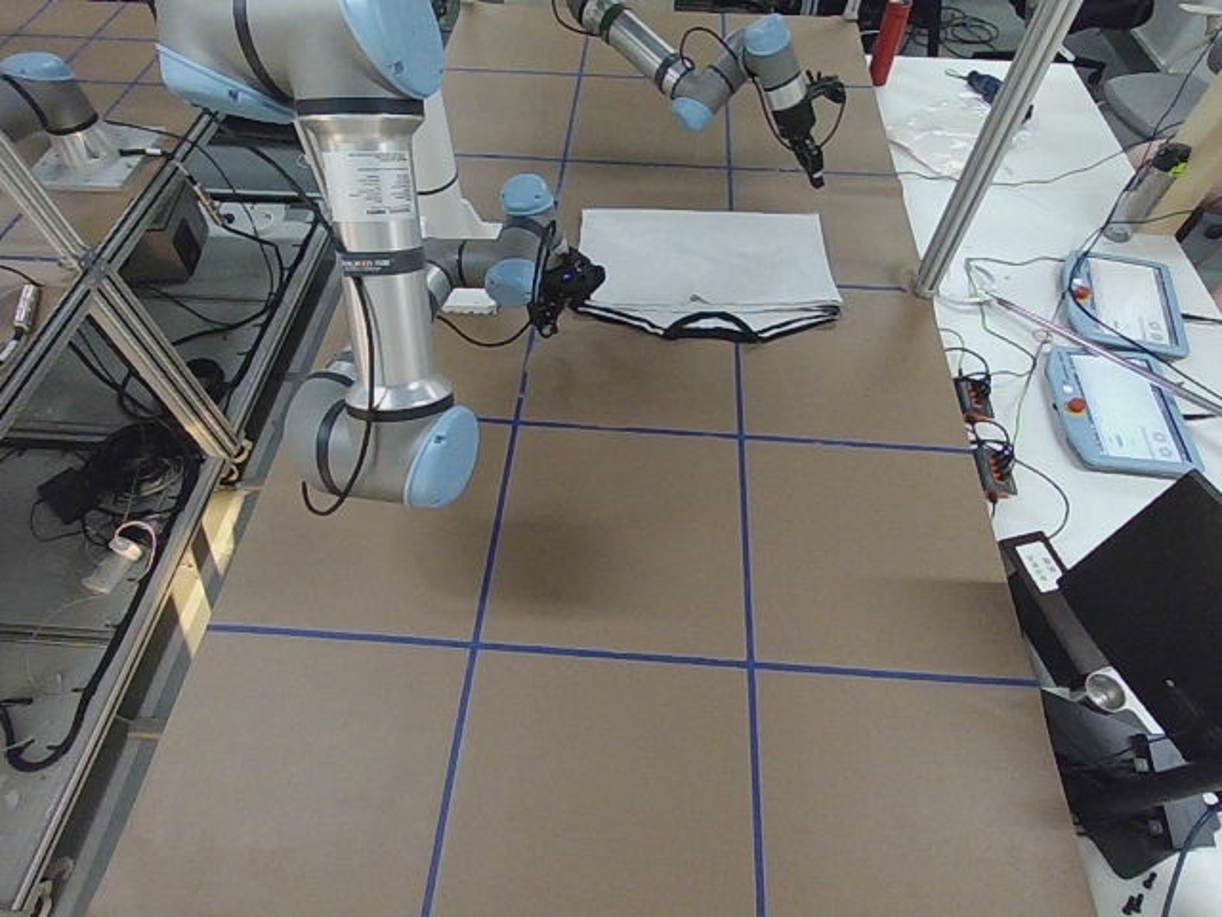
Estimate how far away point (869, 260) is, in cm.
150.7
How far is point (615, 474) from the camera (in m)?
1.191
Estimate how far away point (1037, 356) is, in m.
1.487
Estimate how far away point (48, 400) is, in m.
2.178
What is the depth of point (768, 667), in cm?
100.1
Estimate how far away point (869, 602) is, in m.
1.063
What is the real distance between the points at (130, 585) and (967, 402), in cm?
206.6
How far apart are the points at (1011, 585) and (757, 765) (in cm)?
49.3
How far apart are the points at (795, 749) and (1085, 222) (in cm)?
156.4
